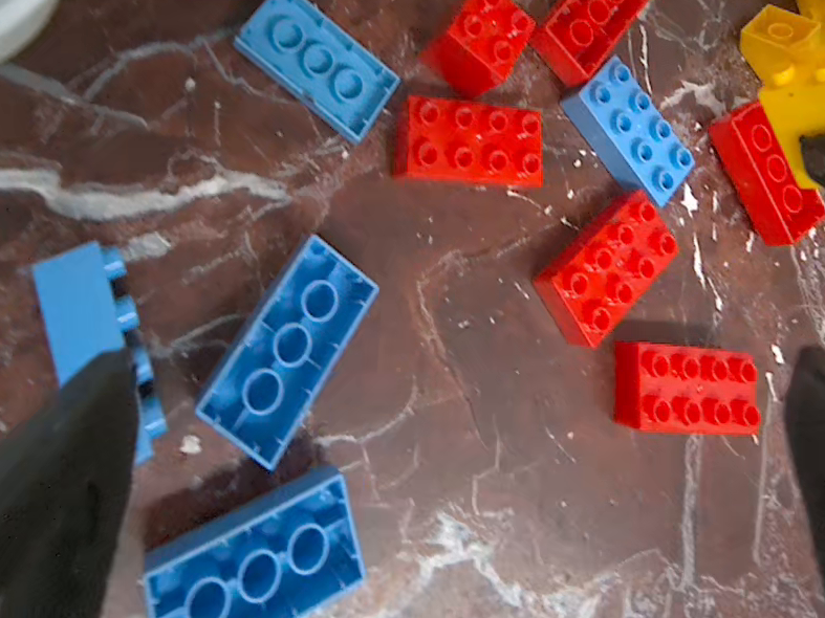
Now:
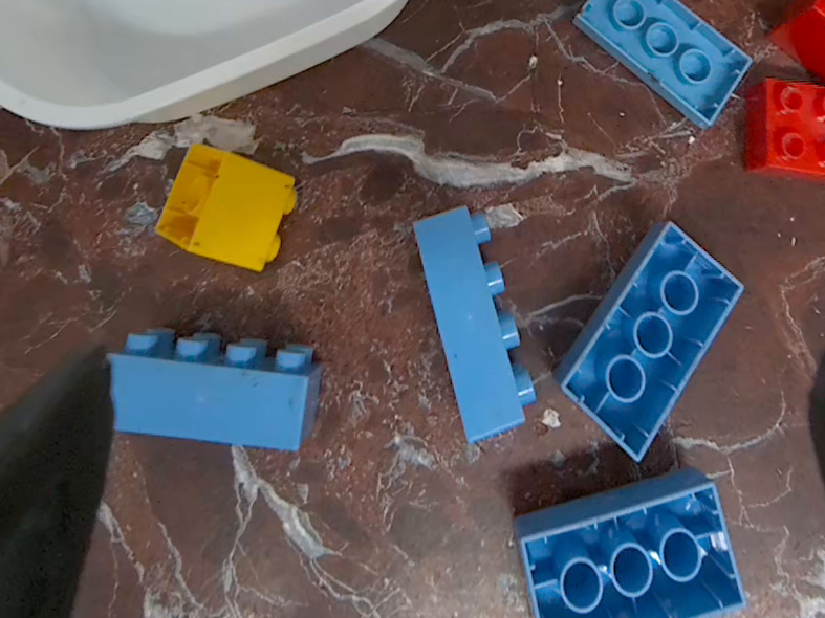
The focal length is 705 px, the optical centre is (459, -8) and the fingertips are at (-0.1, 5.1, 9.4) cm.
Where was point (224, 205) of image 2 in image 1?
out of view
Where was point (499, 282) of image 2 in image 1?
[132, 316]
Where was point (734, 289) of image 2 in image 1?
[369, 290]
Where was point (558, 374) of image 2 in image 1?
[197, 399]
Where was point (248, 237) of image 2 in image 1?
out of view
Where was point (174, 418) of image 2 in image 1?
out of view
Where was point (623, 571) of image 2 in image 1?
[251, 579]
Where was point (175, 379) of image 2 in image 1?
out of view
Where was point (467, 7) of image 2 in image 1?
[118, 30]
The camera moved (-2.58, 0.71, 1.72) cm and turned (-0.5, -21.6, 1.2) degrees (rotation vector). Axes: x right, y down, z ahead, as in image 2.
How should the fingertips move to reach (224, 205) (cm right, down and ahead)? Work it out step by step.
Same point in image 1: out of view, so can't triangulate
Depth by eye ≈ 23.7 cm
Right of the camera ≈ -7.9 cm
Down from the camera ≈ 6.7 cm
From the fingertips = (right, down, depth) − fingertips = (-7.9, 6.7, 23.7) − (-0.1, 5.1, 9.4) = (-7.8, 1.6, 14.3) cm
Would the fingertips close on that exact spot? no
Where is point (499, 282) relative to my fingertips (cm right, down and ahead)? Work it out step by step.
Same point in image 1: (132, 316)
Lens distortion: small
Corrected for the turn = (132, 316) rotated by (0.5, 21.6, -1.2) degrees = (425, 283)
Shift in x = 425 − 499 = -74 px
Pixels from centre = 425 − 459 = -34 px
Depth = (focal length × move right − pixels from centre × move ahead) ÷ shift = (705 × (-2.58) − (-34) × 1.72) ÷ (-74) = (-1818.9 − (-58.48)) ÷ (-74) = -1760.42 ÷ (-74) = 23.8 cm
Right of the camera ≈ 1.4 cm
Down from the camera ≈ 9.2 cm
From the fingertips = (right, down, depth) − fingertips = (1.4, 9.2, 23.8) − (-0.1, 5.1, 9.4) = (1.5, 4.1, 14.4) cm
Would the fingertips close on that exact spot? no
